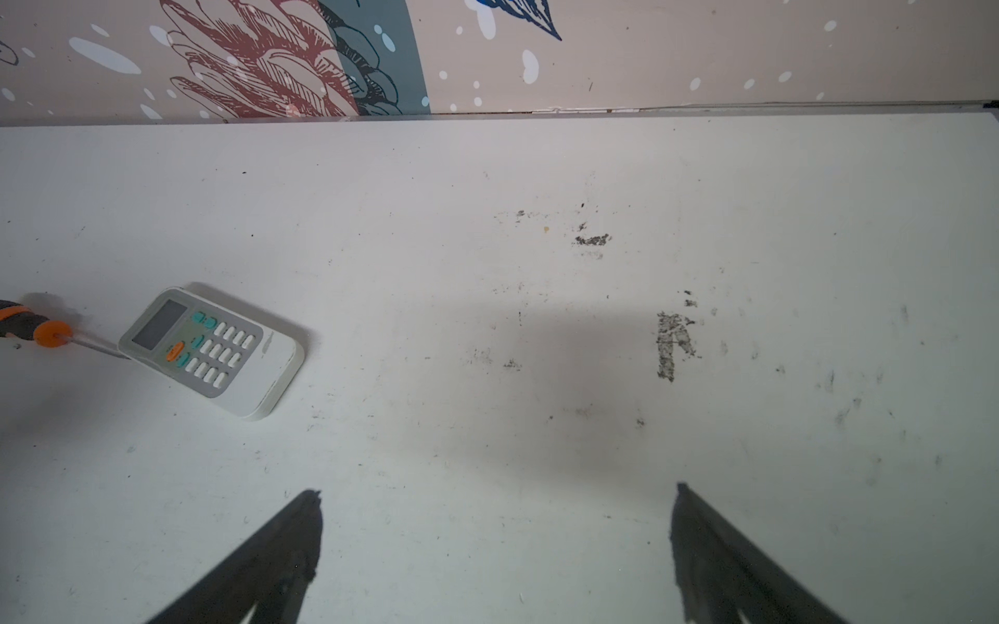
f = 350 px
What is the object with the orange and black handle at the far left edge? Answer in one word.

Screwdriver

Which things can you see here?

A remote control, a screwdriver, a marked white surface, a patterned backdrop and two dark gripper fingers.

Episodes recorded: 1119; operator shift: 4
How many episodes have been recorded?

1119 episodes

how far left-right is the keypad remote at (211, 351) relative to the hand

19.4 centimeters left

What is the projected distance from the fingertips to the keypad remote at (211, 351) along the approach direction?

14.2 centimeters

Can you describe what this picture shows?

A scuffed white surface seen from above, with a white remote and an orange and black screwdriver on the left, patterned material along the top, and two dark gripper fingers at the bottom.

